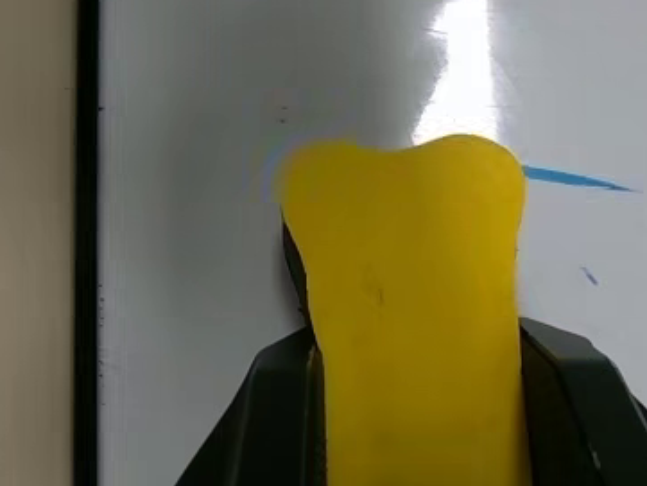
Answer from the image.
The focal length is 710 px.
[request] For the yellow eraser at (414, 399) and the spot at pixel (155, 137), whose distance to the camera is larger?
[reply] The spot at pixel (155, 137).
[request] Say which is more distant from the camera: the spot at pixel (345, 235) or the short blue stroke at (576, 182).
[reply] The short blue stroke at (576, 182).
[request] What's the depth of the spot at pixel (239, 336) in this frame, in cm?
[reply] 11.6 cm.
[request] The spot at pixel (305, 210) or the spot at pixel (391, 126): which one is nearer the camera?
[reply] The spot at pixel (305, 210).
[request] Depth of the spot at pixel (524, 113) from the viewer, in cm?
[reply] 12.6 cm.
